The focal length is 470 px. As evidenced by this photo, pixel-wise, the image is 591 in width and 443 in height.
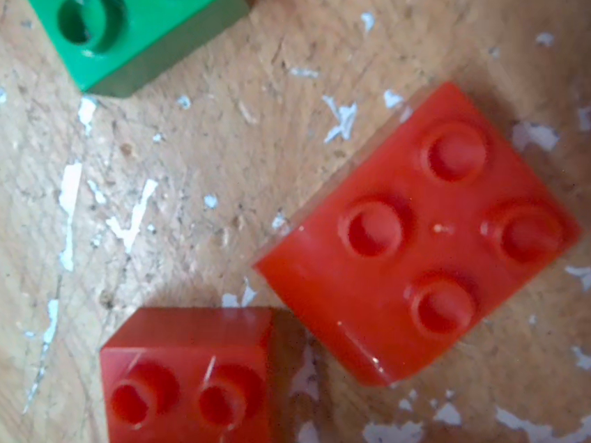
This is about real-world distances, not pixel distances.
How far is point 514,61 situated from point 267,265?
59 millimetres

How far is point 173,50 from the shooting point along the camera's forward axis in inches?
3.34

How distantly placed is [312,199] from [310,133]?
13mm

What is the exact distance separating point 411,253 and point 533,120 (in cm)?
3.8

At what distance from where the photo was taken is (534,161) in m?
0.096

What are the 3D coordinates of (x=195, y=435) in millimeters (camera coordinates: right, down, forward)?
(-19, 37, 86)

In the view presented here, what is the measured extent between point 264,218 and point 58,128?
1.91 inches

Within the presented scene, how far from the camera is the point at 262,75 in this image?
0.310 ft

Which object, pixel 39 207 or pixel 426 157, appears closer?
pixel 426 157

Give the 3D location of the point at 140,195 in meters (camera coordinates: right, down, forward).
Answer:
(-0.034, -0.005, 0.100)

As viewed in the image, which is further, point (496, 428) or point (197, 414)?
point (496, 428)

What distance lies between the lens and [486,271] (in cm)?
8.0

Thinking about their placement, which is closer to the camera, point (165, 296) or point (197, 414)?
point (197, 414)

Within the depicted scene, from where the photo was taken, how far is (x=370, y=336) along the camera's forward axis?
0.085 meters

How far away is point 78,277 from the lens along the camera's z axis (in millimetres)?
103

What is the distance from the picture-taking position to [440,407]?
0.105 m

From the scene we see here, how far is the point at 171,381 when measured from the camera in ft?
0.278

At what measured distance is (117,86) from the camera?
8.5cm

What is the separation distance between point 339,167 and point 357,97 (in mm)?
13

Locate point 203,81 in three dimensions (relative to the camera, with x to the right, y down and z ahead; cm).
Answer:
(-1.9, -2.7, 9.5)

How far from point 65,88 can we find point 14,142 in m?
0.017
